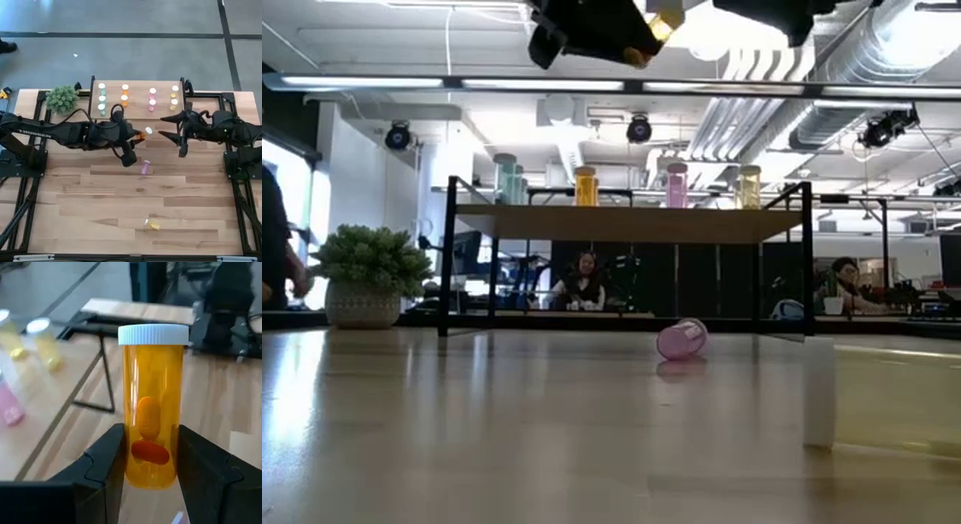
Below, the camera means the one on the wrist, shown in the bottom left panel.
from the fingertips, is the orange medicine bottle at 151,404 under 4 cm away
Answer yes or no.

Yes.

